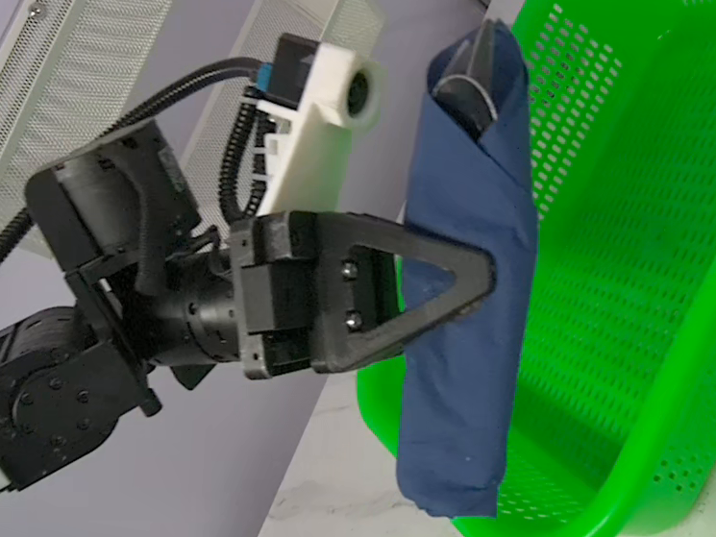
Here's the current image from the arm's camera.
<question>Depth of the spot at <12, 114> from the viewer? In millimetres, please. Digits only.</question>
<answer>614</answer>
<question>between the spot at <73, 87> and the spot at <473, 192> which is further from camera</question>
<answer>spot at <73, 87></answer>
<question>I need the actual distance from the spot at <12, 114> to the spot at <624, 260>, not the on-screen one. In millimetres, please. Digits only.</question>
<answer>532</answer>
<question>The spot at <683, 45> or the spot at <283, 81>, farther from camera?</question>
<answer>spot at <683, 45></answer>
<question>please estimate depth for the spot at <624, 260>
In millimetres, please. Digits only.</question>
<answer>419</answer>
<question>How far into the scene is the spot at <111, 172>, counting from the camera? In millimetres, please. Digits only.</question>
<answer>318</answer>
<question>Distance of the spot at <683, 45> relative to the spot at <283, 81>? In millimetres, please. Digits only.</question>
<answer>312</answer>
